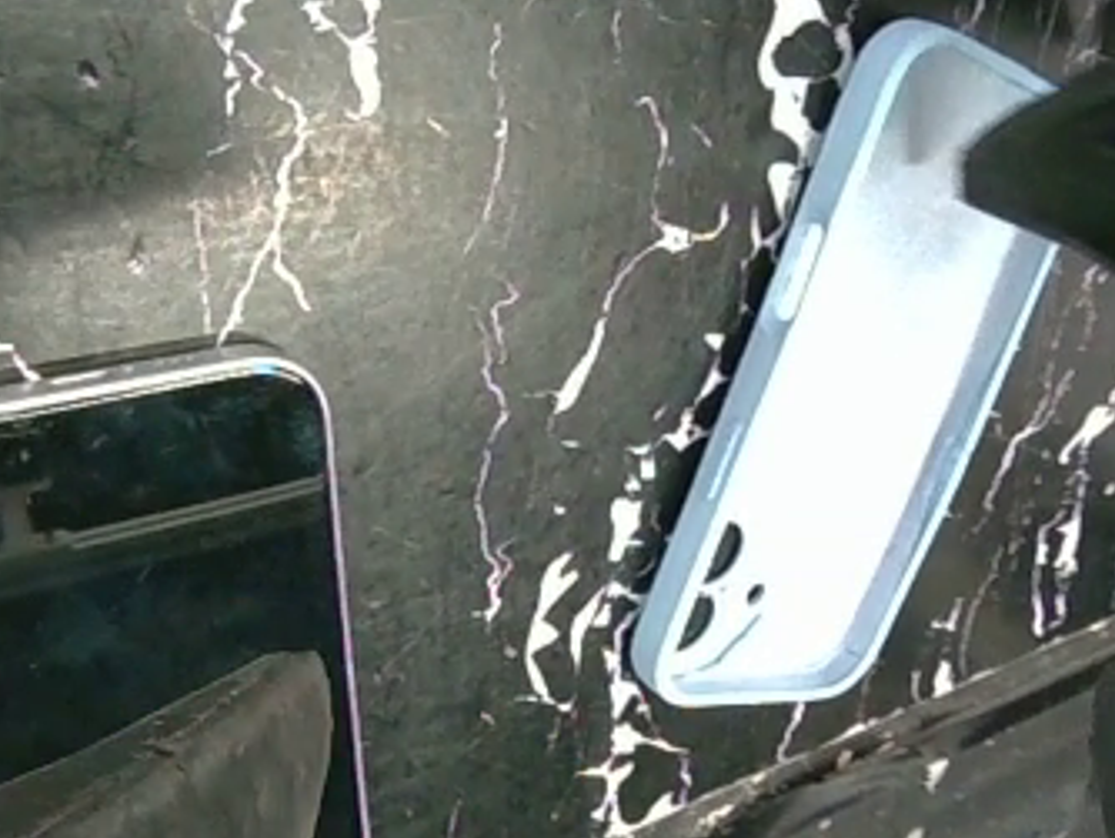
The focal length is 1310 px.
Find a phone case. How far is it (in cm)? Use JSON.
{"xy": [899, 298], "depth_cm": 29.3}
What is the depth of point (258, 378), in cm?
20.0
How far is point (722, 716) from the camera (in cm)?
32.2
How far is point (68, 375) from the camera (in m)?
0.19
